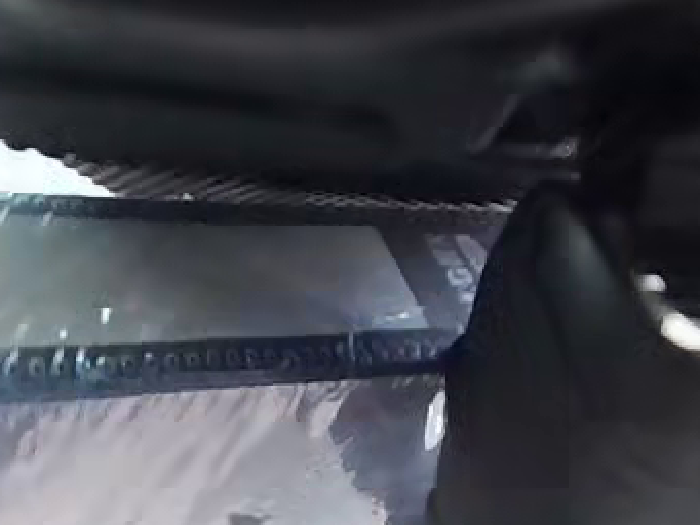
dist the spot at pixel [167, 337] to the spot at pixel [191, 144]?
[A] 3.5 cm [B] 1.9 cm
[A]
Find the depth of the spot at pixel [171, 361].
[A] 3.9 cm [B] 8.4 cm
[B]
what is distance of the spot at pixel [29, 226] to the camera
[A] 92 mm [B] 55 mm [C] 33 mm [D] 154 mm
[A]
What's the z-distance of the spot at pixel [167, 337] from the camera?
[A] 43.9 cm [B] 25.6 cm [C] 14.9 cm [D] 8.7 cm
[D]
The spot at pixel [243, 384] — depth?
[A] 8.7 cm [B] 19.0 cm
[A]
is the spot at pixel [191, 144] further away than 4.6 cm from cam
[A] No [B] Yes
[B]
